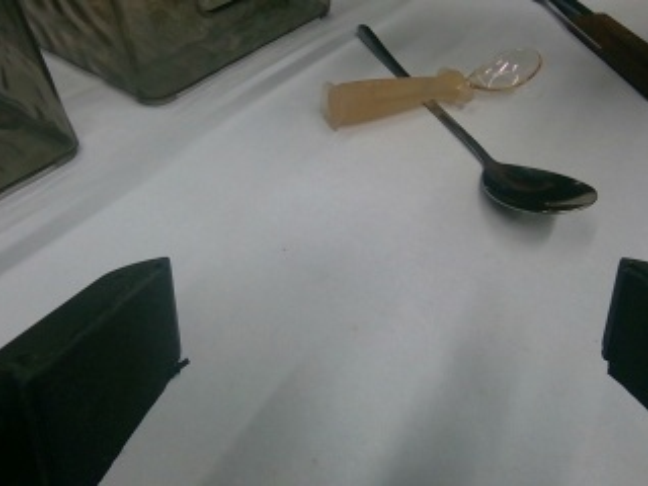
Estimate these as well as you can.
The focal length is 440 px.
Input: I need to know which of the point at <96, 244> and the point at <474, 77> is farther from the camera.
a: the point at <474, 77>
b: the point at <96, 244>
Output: a: the point at <474, 77>
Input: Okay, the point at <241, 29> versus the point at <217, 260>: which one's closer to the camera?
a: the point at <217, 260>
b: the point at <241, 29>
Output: a: the point at <217, 260>
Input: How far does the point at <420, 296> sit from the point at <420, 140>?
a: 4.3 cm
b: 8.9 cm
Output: b: 8.9 cm
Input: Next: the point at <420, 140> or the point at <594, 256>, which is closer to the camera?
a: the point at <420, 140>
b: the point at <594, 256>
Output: b: the point at <594, 256>
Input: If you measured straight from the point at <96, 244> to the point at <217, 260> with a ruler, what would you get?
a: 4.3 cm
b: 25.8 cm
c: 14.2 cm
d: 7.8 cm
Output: a: 4.3 cm
